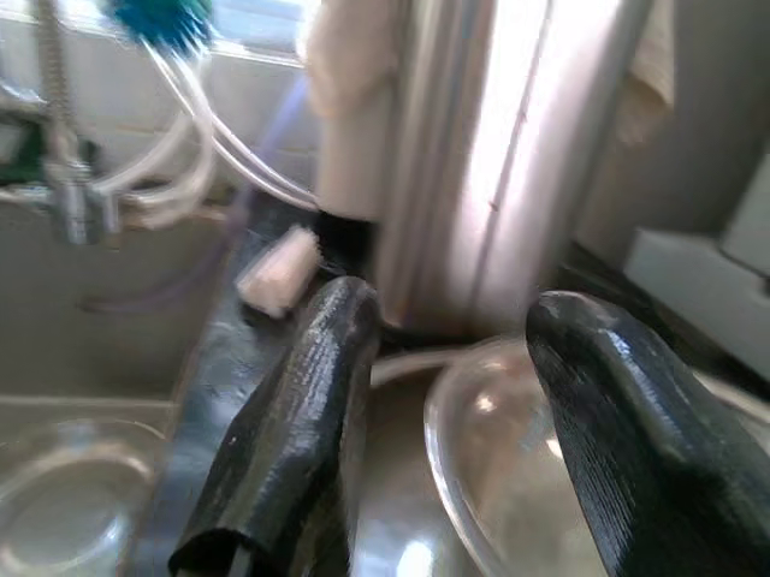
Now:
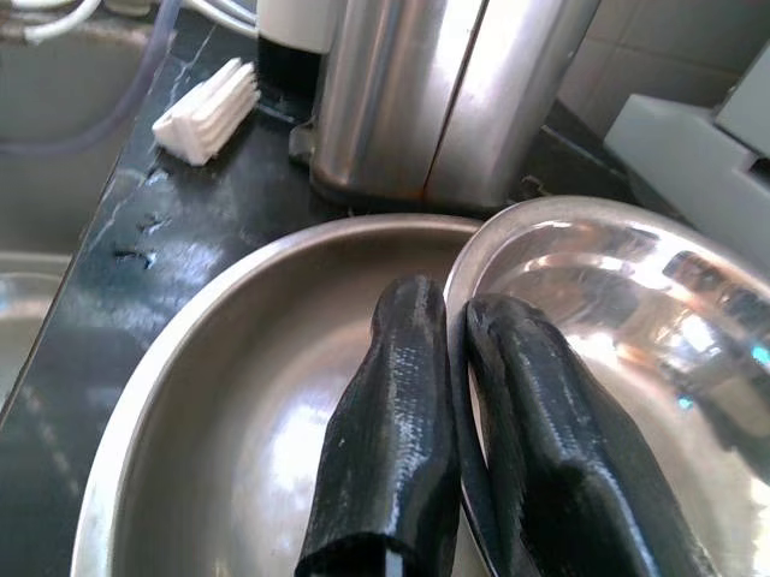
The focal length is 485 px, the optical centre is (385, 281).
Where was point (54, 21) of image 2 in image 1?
[166, 212]
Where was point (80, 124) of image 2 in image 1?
[164, 285]
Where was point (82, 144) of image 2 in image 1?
[163, 302]
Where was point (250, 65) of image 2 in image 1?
[312, 233]
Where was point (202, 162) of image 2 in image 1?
[280, 315]
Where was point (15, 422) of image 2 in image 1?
[146, 535]
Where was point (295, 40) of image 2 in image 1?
[350, 213]
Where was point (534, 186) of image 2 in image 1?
hidden
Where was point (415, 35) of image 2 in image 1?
[449, 210]
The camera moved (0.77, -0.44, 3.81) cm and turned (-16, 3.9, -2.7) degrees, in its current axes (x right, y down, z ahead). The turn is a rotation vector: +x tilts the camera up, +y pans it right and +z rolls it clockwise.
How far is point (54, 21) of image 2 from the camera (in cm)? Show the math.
Same point in image 1: (166, 212)
Lens distortion: small
With the camera's turn undone = (166, 212) rotated by (16, -3.9, 2.7) degrees = (110, 46)
Shift in x = 110 − 54 = 56 px
Pixels from centre = 110 − 385 = -275 px
Depth = (focal length × move right − pixels from centre × move ahead) / shift = (485 × 0.77 − (-275) × 3.81) / 56 = (373.45 − (-1047.75)) / 56 = 1421.2 / 56 = 25.4 cm
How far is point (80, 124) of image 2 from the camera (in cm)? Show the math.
Same point in image 1: (164, 285)
Lens distortion: small
With the camera's turn undone = (164, 285) rotated by (16, -3.9, 2.7) degrees = (116, 132)
Shift in x = 116 − 80 = 36 px
Pixels from centre = 116 − 385 = -269 px
Depth = (focal length × move right − pixels from centre × move ahead) / shift = (485 × 0.77 − (-269) × 3.81) / 36 = (373.45 − (-1024.89)) / 36 = 1398.34 / 36 = 38.8 cm
